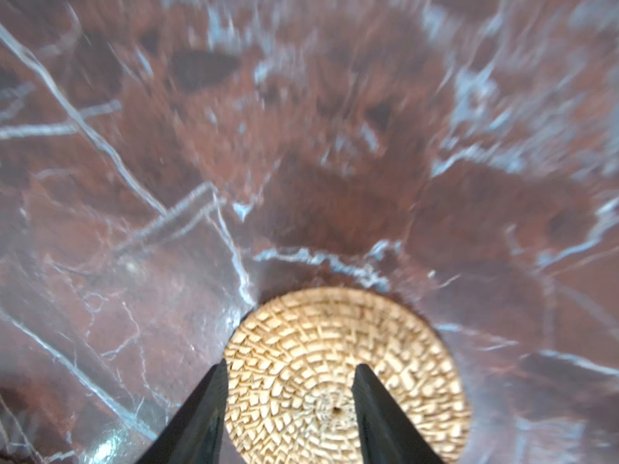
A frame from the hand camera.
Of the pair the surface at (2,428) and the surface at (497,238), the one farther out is the surface at (2,428).
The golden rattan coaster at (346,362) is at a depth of 10.9 centimetres.
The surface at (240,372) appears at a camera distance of 11.5 centimetres.
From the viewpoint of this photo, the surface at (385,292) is 10.7 centimetres away.
